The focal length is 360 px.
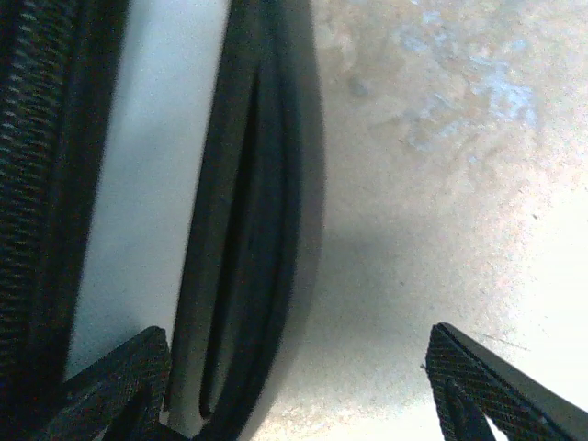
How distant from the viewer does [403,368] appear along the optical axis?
0.429ft

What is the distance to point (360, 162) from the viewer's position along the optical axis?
0.141 meters

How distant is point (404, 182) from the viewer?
5.24 inches

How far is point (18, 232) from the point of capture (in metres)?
0.064

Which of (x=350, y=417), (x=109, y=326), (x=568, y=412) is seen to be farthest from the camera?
(x=350, y=417)

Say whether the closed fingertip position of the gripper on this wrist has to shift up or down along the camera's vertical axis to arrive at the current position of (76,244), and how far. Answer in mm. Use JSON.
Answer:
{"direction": "up", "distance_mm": 28}

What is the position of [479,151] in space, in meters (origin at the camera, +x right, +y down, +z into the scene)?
(0.063, -0.024, 0.123)

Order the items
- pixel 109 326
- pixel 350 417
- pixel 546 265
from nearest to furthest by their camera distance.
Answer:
pixel 109 326 → pixel 546 265 → pixel 350 417

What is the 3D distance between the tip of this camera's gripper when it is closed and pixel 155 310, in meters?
0.040

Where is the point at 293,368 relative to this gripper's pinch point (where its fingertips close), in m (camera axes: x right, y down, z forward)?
(-0.002, 0.028, 0.053)

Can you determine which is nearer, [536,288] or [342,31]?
[536,288]

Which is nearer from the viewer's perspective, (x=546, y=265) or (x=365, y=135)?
(x=546, y=265)

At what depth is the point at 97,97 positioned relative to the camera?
0.253 ft

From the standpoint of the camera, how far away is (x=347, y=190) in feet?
0.466

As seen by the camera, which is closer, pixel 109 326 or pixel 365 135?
pixel 109 326

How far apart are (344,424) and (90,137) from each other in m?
0.132

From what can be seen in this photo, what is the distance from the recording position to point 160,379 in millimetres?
91

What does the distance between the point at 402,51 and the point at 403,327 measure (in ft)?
0.339

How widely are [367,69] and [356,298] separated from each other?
90 millimetres

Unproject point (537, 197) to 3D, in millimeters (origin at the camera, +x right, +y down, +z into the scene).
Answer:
(79, -8, 116)

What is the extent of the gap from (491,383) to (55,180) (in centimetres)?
9.1

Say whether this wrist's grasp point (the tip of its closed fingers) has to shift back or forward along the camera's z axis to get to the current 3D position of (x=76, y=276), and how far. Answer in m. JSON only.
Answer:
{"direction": "back", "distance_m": 0.019}

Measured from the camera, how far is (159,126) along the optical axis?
0.305ft

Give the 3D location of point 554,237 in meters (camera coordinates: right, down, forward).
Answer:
(0.083, 0.005, 0.113)

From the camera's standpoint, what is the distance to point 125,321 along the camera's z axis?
0.089m

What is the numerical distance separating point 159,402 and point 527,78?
14.8 cm

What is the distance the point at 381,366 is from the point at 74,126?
12.3cm
